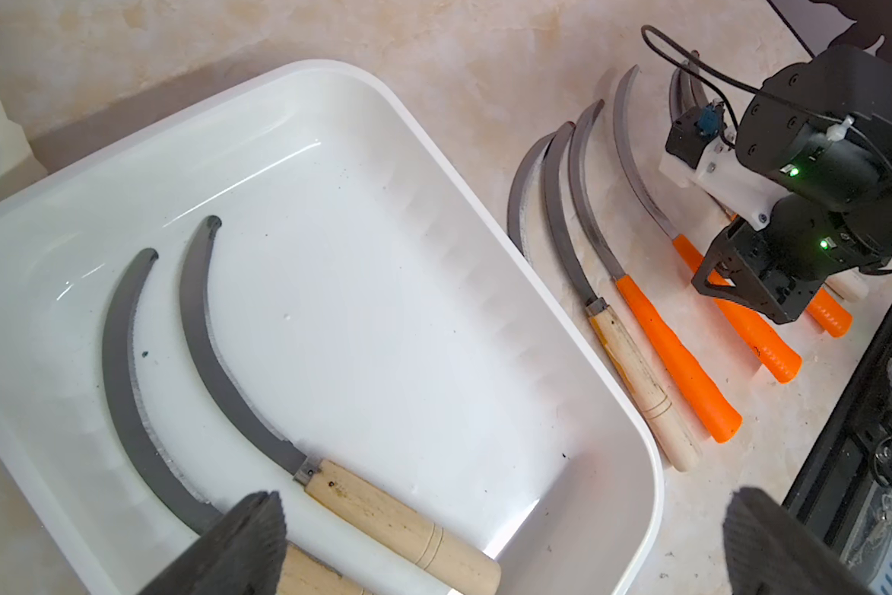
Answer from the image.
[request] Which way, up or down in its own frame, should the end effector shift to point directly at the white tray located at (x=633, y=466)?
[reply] It's down in the gripper's frame.
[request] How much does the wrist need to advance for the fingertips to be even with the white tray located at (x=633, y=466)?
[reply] Roughly 16.5 centimeters.
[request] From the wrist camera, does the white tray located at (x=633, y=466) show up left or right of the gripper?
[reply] Right, that's it.
